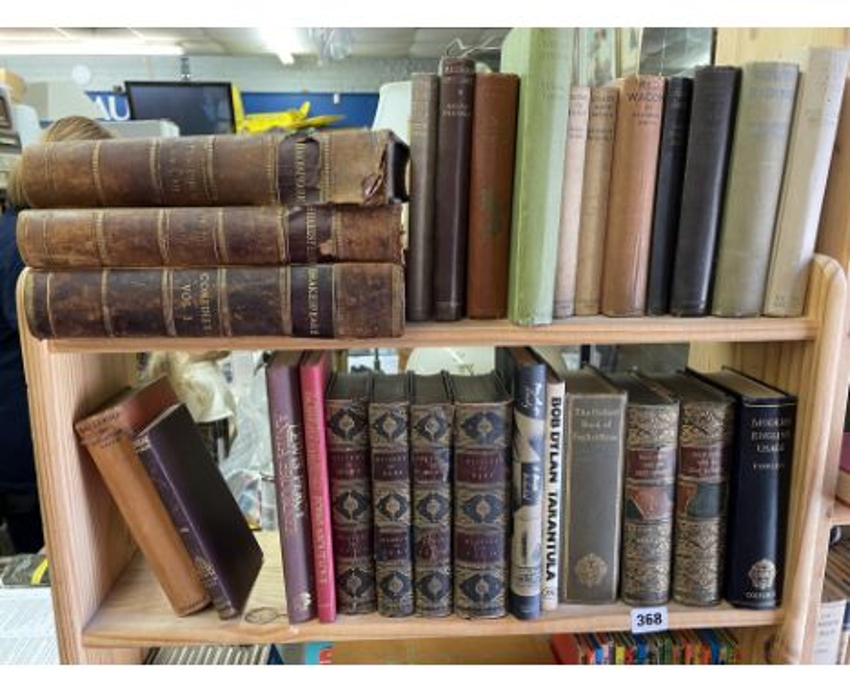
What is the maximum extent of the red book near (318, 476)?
About 255 mm
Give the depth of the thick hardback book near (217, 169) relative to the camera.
About 731 mm
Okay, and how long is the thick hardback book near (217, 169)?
About 328 mm
